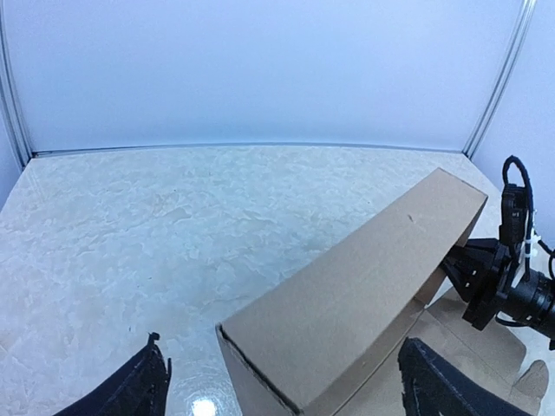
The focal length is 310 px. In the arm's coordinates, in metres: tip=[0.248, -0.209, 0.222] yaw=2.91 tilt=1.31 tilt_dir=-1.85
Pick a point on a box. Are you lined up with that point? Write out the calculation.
Box: pixel (315, 342)
Spot straight below the gripper: (270, 383)
Offset right in the picture: about 0.021 m
Offset up in the picture: about 0.020 m
Picture right, in the arm's axes = (cos(yaw), sin(yaw)) = (cos(2.91), sin(2.91)) = (-0.973, 0.230)
Picture up, in the arm's axes = (-sin(yaw), cos(yaw)) = (-0.230, -0.973)
Move = offset right * picture right + offset up * picture up = 0.021 * (-0.973, 0.230) + 0.020 * (-0.230, -0.973) = (-0.025, -0.015) m
Goal = tip + move = (0.248, -0.209) + (-0.025, -0.015) = (0.223, -0.224) m
Length of the move = sqrt((-0.025)^2 + (-0.015)^2) = 0.029 m
Lined up (within 0.02 m)? 0.029 >= 0.02, so no
